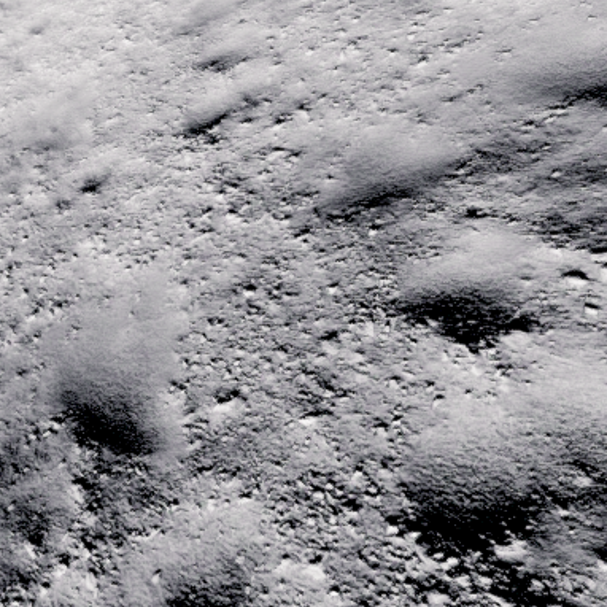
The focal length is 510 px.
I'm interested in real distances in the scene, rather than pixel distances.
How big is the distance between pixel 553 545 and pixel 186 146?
4223 mm

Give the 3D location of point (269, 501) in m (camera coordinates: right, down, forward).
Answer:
(-0.20, 1.03, 2.77)

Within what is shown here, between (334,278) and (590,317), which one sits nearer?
(590,317)

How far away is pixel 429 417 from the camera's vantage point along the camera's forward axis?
2754 millimetres

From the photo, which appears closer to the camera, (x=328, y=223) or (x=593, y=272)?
(x=593, y=272)

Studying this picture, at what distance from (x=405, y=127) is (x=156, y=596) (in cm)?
357

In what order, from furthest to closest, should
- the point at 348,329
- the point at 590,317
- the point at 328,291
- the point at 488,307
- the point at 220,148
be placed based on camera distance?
the point at 220,148 → the point at 328,291 → the point at 348,329 → the point at 488,307 → the point at 590,317

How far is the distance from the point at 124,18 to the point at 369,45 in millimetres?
4115

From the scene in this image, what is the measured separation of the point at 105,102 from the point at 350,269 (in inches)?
172

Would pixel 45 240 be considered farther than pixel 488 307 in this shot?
Yes

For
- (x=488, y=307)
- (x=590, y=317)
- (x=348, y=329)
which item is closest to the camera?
(x=590, y=317)

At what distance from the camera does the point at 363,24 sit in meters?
4.97

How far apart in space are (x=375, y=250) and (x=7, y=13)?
329 inches

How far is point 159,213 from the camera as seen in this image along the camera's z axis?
454 centimetres

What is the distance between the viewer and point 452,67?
4.26 m

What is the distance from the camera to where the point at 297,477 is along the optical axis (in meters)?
2.79

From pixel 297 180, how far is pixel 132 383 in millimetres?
2075

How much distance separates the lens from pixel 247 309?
11.7 feet

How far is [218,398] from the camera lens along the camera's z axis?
324cm

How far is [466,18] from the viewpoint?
4494 mm

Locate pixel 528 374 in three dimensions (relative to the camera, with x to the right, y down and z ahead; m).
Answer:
(1.06, 0.33, 2.72)

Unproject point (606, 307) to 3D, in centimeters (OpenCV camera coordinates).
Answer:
(145, 0, 278)

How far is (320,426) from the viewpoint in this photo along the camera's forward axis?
2912mm
